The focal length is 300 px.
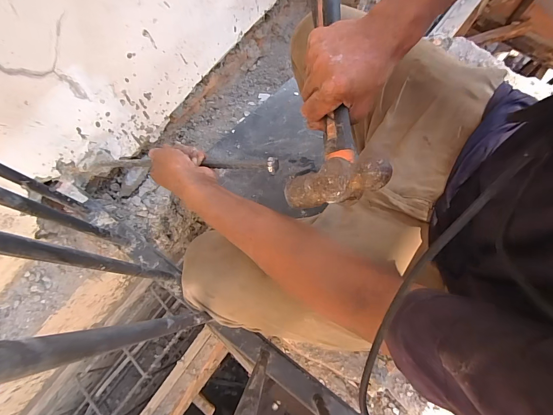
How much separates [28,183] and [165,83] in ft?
1.05

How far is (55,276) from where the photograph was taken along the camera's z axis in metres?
0.58

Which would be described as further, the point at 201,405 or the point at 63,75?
the point at 201,405

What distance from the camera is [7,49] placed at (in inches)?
14.57

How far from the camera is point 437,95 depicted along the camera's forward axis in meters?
0.42

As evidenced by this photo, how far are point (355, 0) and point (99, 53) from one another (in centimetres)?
73.2

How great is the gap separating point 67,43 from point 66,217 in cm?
25.1

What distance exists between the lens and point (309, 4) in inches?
34.62

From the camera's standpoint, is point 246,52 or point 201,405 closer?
point 246,52

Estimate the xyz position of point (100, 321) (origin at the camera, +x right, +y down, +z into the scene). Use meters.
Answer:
(-0.433, 0.281, 0.742)

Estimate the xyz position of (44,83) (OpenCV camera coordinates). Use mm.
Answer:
(-327, -174, 424)

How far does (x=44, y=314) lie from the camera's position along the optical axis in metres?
0.58

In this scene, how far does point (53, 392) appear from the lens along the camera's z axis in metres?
0.78

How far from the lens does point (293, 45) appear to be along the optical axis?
0.51 meters

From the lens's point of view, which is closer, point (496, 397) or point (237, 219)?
point (496, 397)

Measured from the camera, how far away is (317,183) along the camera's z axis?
0.32 meters

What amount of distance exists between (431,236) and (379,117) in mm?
186

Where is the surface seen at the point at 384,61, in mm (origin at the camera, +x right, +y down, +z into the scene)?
(110, -148, 305)

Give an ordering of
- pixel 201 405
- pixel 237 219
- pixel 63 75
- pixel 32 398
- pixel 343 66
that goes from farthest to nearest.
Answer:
pixel 201 405 > pixel 32 398 > pixel 63 75 > pixel 237 219 > pixel 343 66

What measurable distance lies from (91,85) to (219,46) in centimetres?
31.5

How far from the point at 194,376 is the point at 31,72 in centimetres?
76.1

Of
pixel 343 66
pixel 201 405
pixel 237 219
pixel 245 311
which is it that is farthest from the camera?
pixel 201 405

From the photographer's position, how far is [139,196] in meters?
0.71
